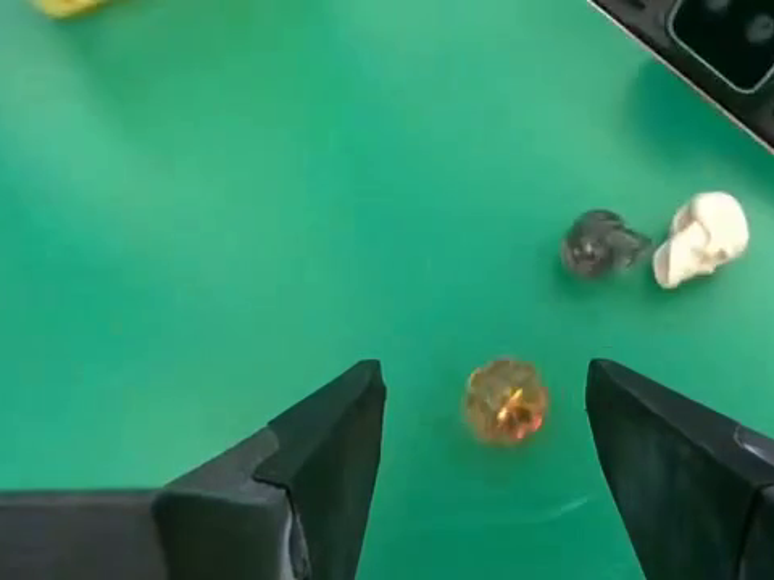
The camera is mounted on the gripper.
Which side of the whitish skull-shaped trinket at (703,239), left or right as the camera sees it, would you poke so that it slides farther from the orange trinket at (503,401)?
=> left
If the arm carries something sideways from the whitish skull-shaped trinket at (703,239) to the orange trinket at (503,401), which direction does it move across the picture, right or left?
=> left
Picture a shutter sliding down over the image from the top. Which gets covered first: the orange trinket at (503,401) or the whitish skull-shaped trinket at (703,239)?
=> the whitish skull-shaped trinket
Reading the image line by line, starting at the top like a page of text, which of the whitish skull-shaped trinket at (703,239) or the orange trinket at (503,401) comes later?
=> the orange trinket
